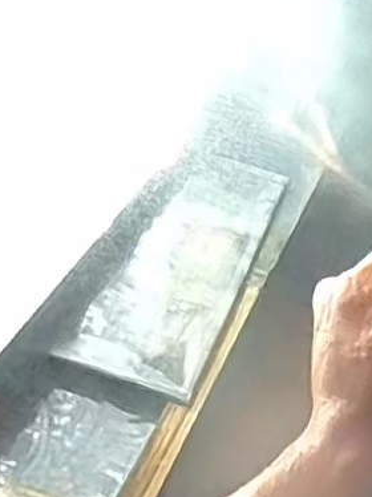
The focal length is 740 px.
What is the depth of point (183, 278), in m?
0.812
